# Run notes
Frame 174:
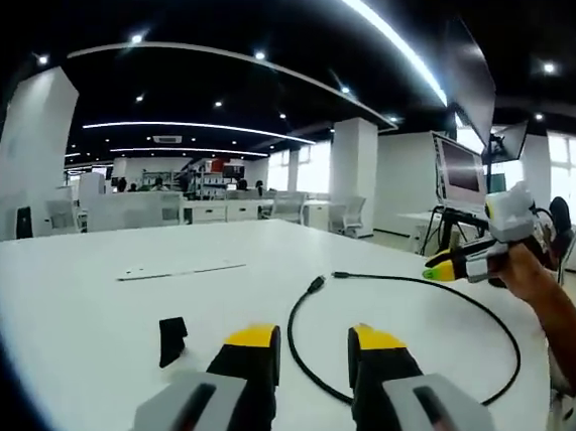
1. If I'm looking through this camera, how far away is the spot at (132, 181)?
5.92 m
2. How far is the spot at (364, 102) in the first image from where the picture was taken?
3.82 m
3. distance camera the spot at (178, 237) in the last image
0.73 m
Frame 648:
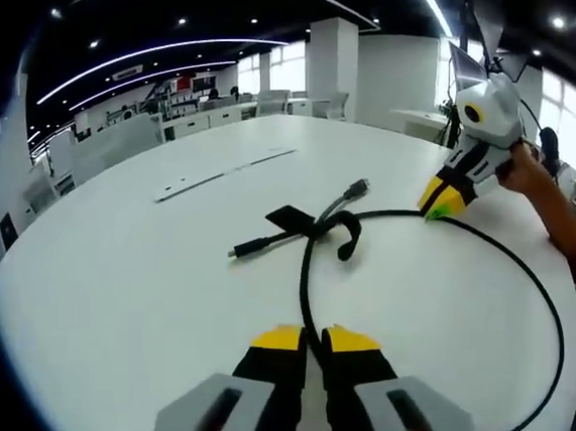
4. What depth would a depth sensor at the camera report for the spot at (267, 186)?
0.31 m
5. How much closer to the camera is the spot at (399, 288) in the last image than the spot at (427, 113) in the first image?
3.37 m
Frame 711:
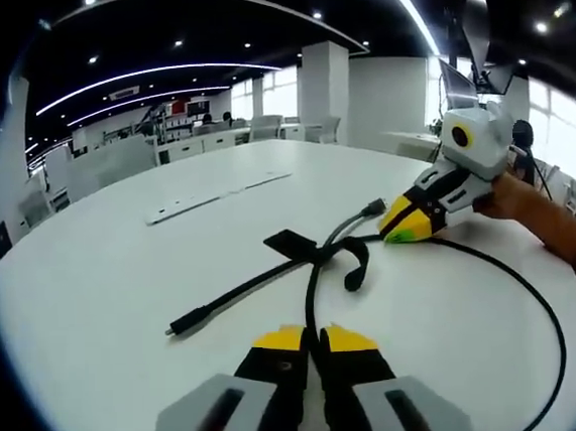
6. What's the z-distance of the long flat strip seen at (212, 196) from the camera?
0.36 m
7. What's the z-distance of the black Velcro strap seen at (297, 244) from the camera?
0.21 m
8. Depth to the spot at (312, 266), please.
0.18 m
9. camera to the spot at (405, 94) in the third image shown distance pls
3.98 m
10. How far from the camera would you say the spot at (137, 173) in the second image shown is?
0.47 m
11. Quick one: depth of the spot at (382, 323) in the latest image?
0.12 m
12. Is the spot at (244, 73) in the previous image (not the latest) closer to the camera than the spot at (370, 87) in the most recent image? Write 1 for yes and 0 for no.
0
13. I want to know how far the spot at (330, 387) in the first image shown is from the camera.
0.14 m
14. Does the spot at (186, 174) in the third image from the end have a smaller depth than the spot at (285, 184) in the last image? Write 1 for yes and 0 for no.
0
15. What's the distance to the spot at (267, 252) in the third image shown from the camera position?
0.21 m
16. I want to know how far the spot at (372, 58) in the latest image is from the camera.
4.19 m
